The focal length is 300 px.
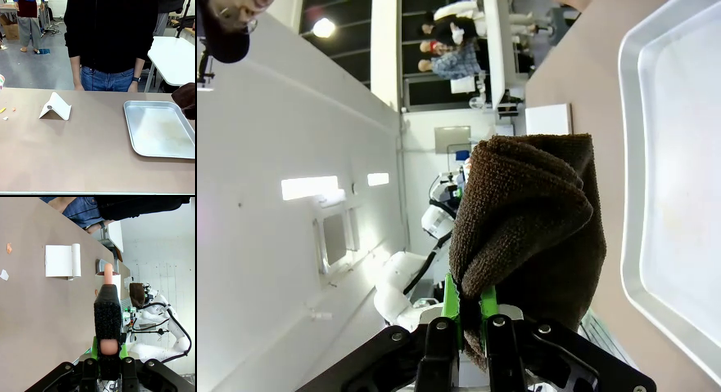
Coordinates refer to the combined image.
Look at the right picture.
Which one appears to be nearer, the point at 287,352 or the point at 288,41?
the point at 287,352

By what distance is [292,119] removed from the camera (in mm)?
2366

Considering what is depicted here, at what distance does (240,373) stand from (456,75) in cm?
446.2

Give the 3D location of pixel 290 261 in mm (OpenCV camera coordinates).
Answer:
(-1442, 505, 2236)

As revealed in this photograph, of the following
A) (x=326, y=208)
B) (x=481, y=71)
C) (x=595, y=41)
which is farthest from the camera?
(x=481, y=71)

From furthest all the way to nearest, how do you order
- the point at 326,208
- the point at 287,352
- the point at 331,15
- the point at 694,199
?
the point at 331,15 → the point at 326,208 → the point at 287,352 → the point at 694,199

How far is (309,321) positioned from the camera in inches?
93.21

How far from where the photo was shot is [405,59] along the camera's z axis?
5.242 metres

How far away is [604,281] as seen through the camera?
19.31 inches

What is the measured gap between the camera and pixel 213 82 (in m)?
1.377

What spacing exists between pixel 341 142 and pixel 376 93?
6.607ft

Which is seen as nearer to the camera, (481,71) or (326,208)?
(326,208)

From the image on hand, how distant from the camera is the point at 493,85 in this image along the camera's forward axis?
212.8 cm

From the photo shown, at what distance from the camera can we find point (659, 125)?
0.300 meters

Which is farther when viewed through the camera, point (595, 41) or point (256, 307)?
point (256, 307)

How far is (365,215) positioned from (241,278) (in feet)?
7.850

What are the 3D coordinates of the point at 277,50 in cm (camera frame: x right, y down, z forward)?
(-159.7, -133.8, 204.4)

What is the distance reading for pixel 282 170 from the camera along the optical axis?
7.316 feet

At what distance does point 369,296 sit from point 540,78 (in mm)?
3644

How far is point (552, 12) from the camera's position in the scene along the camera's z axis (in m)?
1.803

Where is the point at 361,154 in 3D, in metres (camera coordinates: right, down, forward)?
(-1.353, -0.670, 3.985)

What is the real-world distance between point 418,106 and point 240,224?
4.692m

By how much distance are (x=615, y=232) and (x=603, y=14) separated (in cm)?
36.6
